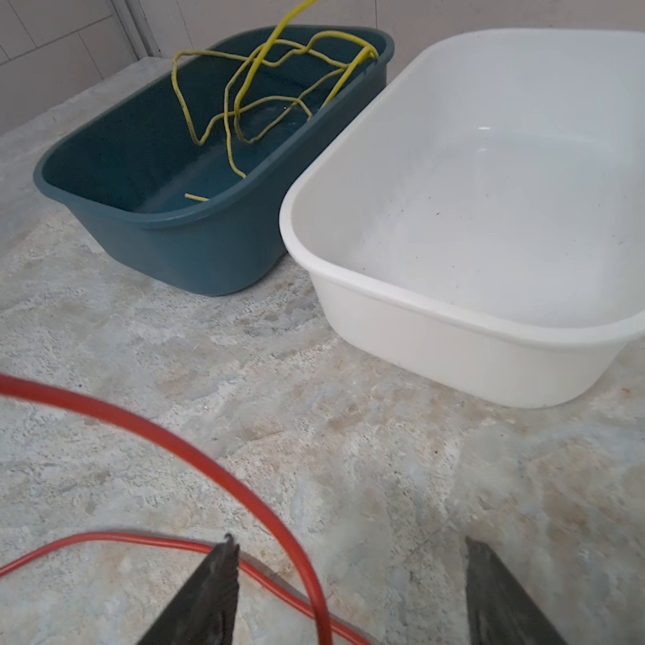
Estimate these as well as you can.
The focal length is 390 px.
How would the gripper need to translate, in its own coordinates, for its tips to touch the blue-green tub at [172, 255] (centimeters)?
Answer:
Left by 9.3 centimetres, up by 3.0 centimetres, forward by 14.8 centimetres
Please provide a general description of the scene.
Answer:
Two open plastic tubs, one dark teal and one white, stand side by side on a mottled grey surface in front of a tiled wall. Yellow cord lies tangled in the teal tub, while the white one appears empty. A red cable or cord curves through the foreground, and two dark gripper fingers are visible at the bottom edge.
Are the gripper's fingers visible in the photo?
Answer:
Yes, at the bottom edge.
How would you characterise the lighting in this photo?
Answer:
Soft, diffuse and fairly even.
